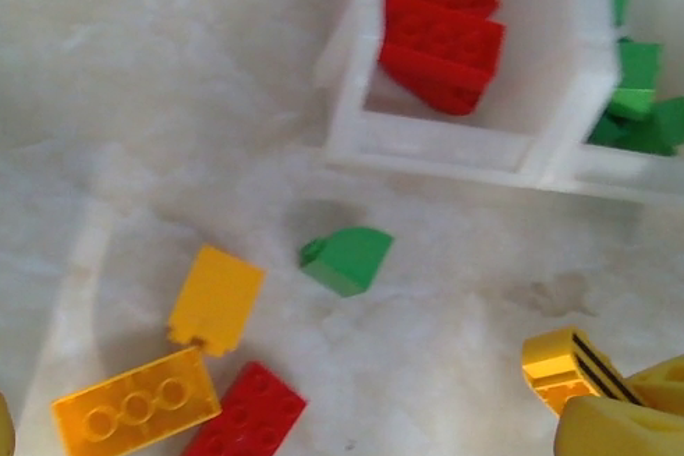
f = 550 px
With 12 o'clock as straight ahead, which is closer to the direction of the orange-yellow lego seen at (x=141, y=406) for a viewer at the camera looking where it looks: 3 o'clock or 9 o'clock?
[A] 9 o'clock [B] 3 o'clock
A
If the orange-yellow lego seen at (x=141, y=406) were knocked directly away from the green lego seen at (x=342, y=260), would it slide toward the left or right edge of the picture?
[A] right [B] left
B
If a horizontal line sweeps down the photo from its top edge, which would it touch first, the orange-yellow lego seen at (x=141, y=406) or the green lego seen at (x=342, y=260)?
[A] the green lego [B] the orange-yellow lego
A
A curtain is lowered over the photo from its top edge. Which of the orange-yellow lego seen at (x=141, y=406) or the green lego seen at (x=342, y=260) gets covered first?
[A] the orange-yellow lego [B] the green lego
B
